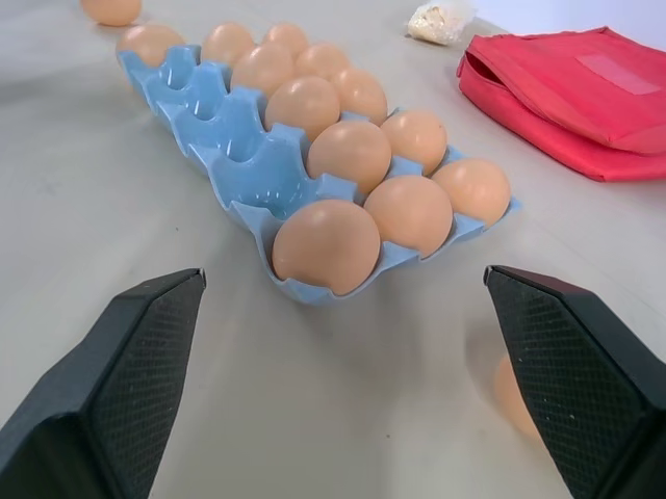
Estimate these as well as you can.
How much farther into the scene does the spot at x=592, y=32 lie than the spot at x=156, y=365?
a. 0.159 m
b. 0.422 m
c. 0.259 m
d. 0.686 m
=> b. 0.422 m
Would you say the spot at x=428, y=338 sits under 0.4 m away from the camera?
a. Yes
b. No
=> a. Yes
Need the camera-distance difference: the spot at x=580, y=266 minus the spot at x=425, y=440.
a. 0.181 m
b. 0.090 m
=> b. 0.090 m
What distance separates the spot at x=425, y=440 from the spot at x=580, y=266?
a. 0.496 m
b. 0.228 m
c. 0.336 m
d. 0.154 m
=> d. 0.154 m
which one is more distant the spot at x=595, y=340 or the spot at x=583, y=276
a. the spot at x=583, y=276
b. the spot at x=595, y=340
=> a. the spot at x=583, y=276
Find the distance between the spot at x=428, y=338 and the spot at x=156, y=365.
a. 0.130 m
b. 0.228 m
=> a. 0.130 m
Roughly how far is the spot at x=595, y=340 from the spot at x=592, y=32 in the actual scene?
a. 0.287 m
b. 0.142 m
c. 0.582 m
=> c. 0.582 m
